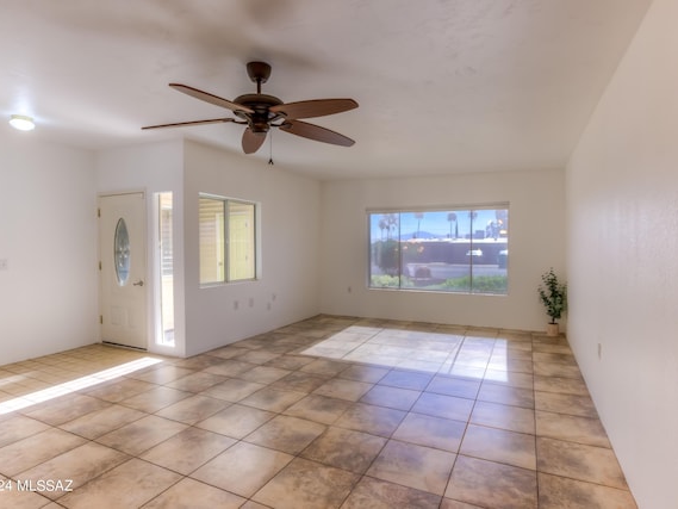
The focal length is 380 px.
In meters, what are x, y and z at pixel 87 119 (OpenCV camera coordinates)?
(-2.43, -1.30, 3.79)

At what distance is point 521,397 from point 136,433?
3.14m

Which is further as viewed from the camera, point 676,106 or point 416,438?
point 416,438

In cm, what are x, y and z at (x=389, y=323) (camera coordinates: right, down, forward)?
(86, 118, 652)

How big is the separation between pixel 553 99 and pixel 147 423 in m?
4.11

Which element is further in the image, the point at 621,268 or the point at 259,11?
the point at 621,268

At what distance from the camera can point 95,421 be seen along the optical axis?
119 inches

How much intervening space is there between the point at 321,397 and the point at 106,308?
3.54 meters

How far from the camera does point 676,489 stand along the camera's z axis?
1.48 meters

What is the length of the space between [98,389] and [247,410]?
1.58 metres

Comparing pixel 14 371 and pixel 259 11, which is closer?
pixel 259 11

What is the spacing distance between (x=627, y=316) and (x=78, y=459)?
3.50 m

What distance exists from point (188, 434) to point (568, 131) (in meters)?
4.45

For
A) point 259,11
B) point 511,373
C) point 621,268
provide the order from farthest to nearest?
1. point 511,373
2. point 621,268
3. point 259,11

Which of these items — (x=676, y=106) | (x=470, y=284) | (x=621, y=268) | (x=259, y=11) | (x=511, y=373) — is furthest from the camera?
(x=470, y=284)

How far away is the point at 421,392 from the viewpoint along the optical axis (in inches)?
139

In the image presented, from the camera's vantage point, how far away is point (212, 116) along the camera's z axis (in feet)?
11.8

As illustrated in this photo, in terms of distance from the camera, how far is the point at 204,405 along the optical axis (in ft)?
10.7

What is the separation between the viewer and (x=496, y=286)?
618 centimetres

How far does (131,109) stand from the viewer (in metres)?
3.44

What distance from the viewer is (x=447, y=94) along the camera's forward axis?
9.94 ft

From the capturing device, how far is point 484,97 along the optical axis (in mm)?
3065

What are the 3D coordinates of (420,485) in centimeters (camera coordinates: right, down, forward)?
(47, 132, 218)
